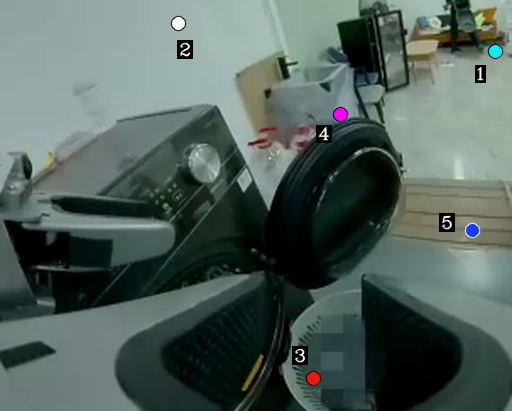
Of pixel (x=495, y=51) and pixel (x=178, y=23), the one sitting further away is pixel (x=495, y=51).
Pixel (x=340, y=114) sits 1.55m from the camera.
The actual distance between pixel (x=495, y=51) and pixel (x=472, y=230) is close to 4.77m.
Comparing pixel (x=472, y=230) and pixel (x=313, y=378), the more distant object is pixel (x=472, y=230).
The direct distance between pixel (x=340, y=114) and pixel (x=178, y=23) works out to 1.13m.
